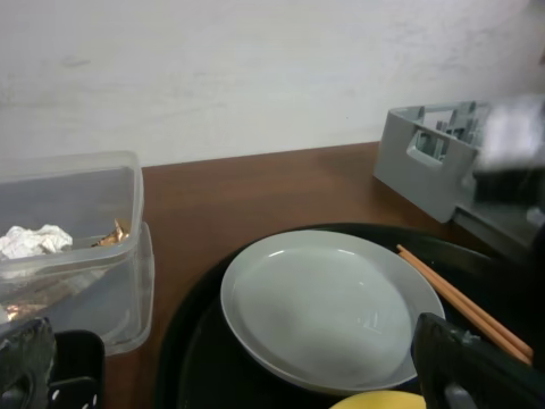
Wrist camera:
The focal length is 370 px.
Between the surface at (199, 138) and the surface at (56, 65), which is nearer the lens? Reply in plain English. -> The surface at (56, 65) sits closer.
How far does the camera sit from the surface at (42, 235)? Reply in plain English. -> It's about 354 mm away.
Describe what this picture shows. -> A pale grey plate and a pair of chopsticks sit on a round black tray on a brown wooden table, with a clear plastic bin holding crumpled wrappers on the left and a grey plastic rack on the right, against a white wall.
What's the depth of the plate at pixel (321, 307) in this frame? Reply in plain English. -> Depth: 338 mm.
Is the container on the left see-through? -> Yes, it is.
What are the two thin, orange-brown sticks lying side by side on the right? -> Chopsticks
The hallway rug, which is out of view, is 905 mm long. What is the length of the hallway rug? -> 905 mm
